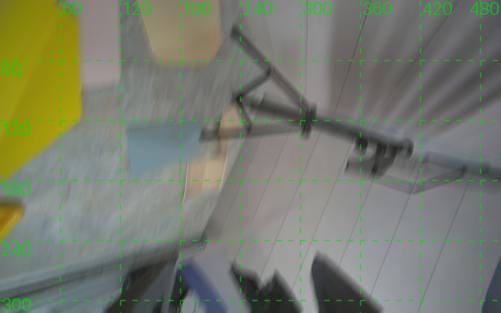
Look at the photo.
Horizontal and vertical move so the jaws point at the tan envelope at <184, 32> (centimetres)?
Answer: 12.5 to the left and 15.4 up
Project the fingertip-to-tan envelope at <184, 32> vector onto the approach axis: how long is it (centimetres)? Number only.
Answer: 38.7
